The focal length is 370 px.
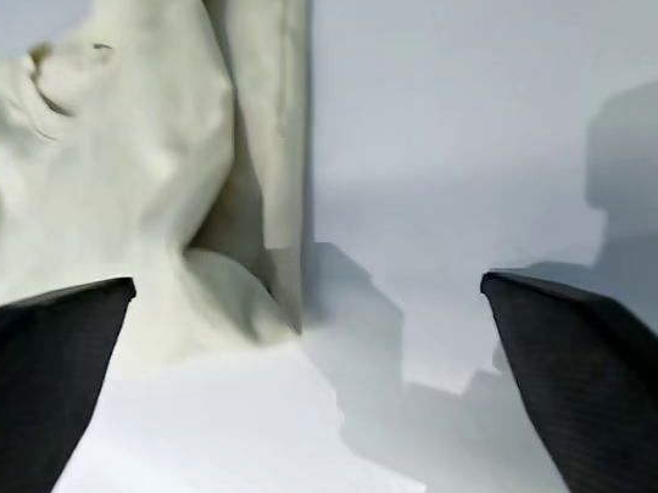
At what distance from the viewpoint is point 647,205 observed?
8.8 cm

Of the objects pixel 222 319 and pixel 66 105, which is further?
pixel 66 105

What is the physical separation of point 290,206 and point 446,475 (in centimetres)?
10.3

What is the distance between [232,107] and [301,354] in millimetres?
108

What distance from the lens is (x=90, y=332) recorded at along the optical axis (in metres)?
0.082

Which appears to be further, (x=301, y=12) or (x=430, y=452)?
(x=301, y=12)

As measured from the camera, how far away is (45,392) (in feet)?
0.218

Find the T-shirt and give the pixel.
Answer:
[130,152]

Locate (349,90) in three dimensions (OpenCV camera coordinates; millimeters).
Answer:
(8, -58, 143)

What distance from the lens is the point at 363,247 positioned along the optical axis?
0.127 metres

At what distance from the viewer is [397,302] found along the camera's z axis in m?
0.118

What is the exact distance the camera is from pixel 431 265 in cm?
11.4

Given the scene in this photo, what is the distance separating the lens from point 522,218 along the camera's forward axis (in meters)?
0.103

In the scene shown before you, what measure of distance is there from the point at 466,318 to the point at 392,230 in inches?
1.45

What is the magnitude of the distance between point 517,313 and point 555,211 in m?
0.035

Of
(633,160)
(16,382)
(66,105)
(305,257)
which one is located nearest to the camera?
(16,382)

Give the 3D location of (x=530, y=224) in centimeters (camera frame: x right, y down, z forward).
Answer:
(5.5, -0.6, 10.1)

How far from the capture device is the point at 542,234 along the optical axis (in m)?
0.099
